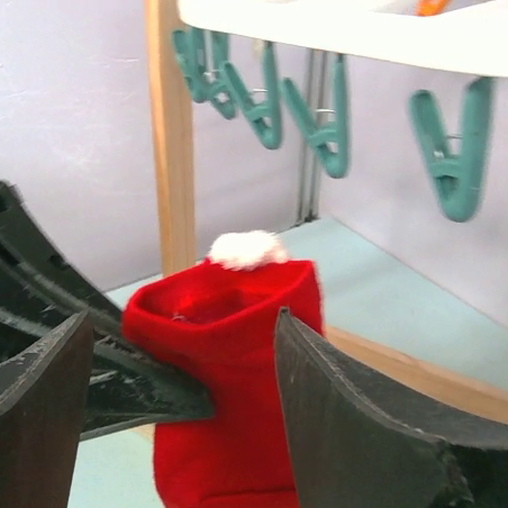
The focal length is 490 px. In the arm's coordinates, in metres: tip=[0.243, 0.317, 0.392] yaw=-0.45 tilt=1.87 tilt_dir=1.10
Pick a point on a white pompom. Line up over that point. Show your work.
White pompom: at (244, 250)
Spot straight below the gripper: (184, 350)
Offset right in the image ≈ 0.023 m
Offset up in the image ≈ 0.029 m
Image right, in the arm's axes = (cos(yaw), sin(yaw)) = (cos(-0.45), sin(-0.45)) = (0.900, -0.435)
Image up, in the arm's axes = (-sin(yaw), cos(yaw)) = (0.435, 0.900)
Move = offset right × image right + offset up × image up = 0.023 × (0.900, -0.435) + 0.029 × (0.435, 0.900) = (0.033, 0.016) m
New position = tip + move = (0.243, 0.317) + (0.033, 0.016) = (0.276, 0.333) m
Length of the move = √(0.033² + 0.016²) = 0.037 m
Already lined up (within 0.02 m)? 0.037 ≥ 0.02, so no
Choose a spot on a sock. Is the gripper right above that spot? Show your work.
Sock: at (201, 315)
Spot straight below the gripper: (184, 350)
Offset right in the image ≈ 0.006 m
Offset up in the image ≈ 0.014 m
Image right, in the arm's axes = (cos(yaw), sin(yaw)) = (cos(-0.45), sin(-0.45)) = (0.900, -0.435)
Image up, in the arm's axes = (-sin(yaw), cos(yaw)) = (0.435, 0.900)
Move = offset right × image right + offset up × image up = 0.006 × (0.900, -0.435) + 0.014 × (0.435, 0.900) = (0.011, 0.010) m
New position = tip + move = (0.243, 0.317) + (0.011, 0.010) = (0.254, 0.327) m
Length of the move = √(0.011² + 0.010²) = 0.015 m
Lined up (within 0.02 m)? 0.015 < 0.02, so yes
